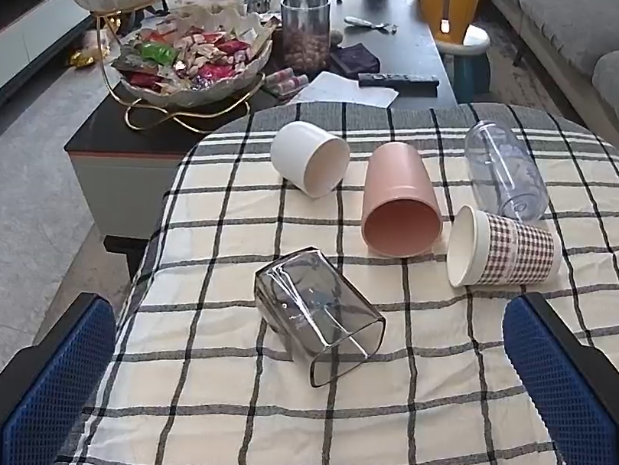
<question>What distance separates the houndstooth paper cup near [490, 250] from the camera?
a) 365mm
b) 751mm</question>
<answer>a</answer>
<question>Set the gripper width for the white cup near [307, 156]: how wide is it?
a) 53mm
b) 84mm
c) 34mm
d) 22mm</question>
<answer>b</answer>
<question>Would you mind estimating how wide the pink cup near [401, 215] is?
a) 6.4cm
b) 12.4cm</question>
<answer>a</answer>
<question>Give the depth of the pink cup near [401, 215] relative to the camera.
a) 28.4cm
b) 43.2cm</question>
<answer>b</answer>
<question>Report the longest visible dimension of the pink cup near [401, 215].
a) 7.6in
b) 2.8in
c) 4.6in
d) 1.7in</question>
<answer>c</answer>
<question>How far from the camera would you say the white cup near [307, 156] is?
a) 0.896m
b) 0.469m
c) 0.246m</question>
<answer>b</answer>
